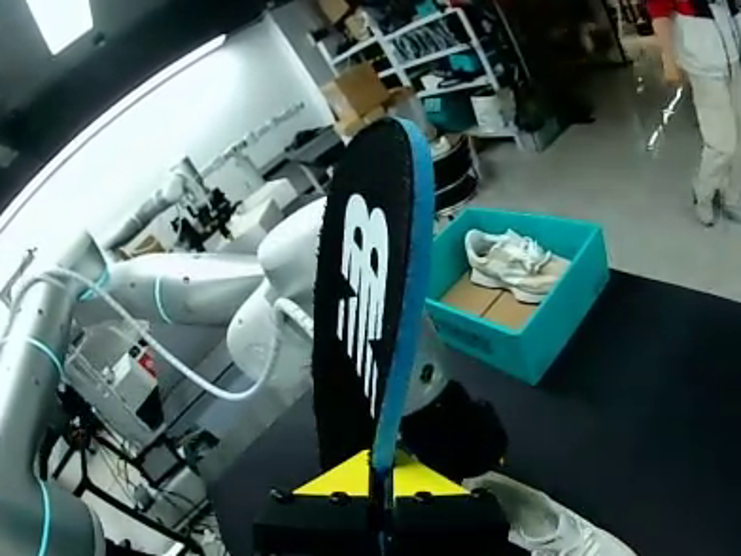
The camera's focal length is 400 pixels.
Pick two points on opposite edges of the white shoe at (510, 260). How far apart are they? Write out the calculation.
Physical size ≈ 11.9 cm
Endpoints: (501, 288), (520, 236)
Size in pixels = √((520 − 501)² + (288 − 236)²) = 55 px
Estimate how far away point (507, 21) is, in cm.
249.6
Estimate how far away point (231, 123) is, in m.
4.098
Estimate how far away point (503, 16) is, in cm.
245.0
